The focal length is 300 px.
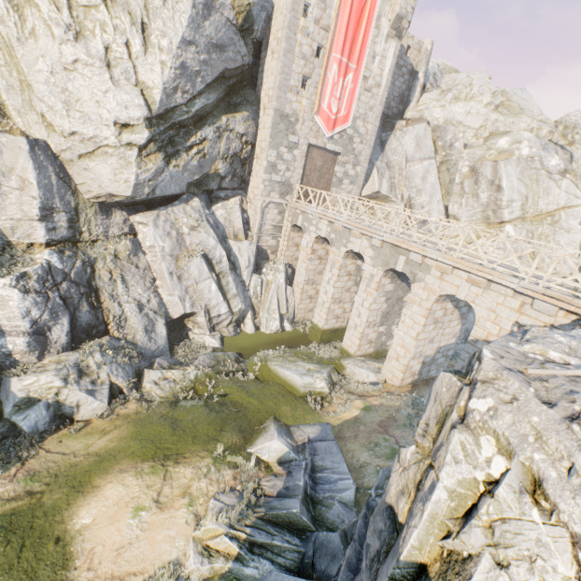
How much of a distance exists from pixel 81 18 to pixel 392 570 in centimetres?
2126

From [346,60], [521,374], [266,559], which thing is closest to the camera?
[521,374]

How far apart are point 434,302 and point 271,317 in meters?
10.6

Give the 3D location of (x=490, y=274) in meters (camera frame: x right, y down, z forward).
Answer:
(7.18, -0.59, 10.77)

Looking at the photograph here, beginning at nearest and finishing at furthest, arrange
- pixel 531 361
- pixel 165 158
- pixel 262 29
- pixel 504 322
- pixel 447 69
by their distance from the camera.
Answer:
pixel 531 361, pixel 504 322, pixel 165 158, pixel 262 29, pixel 447 69

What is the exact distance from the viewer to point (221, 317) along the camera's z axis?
18.5 metres

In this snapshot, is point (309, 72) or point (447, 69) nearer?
point (309, 72)

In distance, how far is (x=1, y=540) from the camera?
7637mm

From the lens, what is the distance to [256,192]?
2071 cm

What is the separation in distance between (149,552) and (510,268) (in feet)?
51.4

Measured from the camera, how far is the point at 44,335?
486 inches

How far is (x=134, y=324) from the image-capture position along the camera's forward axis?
15.4 meters

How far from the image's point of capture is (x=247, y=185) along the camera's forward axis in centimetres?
2187

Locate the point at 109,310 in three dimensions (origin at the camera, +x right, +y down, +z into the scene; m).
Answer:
(-9.05, 1.00, 14.89)

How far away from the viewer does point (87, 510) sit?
27.1 ft

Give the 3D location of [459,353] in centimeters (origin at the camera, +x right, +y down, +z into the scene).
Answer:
(1148, 429, 2048)

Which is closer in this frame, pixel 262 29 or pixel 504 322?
pixel 504 322

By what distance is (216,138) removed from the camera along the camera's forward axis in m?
18.1

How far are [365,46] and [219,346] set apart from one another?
21.6 meters

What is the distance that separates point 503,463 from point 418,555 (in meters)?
1.39

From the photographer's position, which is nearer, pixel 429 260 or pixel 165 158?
pixel 429 260

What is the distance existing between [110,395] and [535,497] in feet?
45.4

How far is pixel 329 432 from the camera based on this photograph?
450 inches
